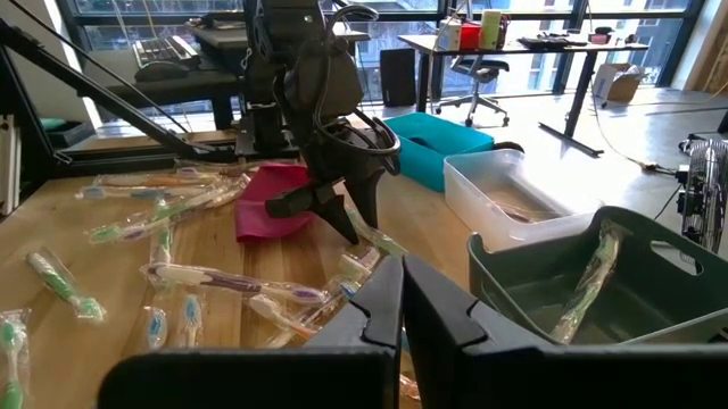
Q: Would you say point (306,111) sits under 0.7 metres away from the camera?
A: Yes
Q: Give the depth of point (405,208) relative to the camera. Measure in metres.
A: 0.532 metres
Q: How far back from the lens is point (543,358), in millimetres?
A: 37 millimetres
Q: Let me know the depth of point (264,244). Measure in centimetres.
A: 45.1 centimetres
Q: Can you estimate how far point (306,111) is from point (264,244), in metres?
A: 0.188 metres
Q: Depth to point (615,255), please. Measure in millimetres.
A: 378 millimetres
